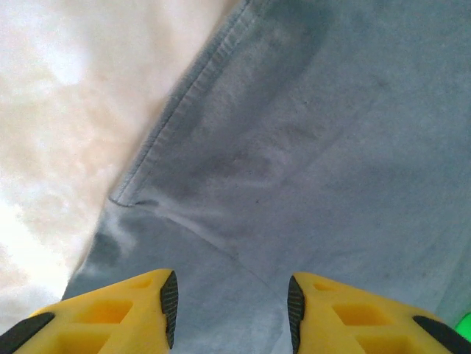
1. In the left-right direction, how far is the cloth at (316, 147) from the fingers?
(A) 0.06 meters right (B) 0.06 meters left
A
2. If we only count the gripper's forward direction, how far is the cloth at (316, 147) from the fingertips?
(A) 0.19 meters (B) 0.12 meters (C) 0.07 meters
B
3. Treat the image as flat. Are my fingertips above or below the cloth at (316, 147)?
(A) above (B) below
B
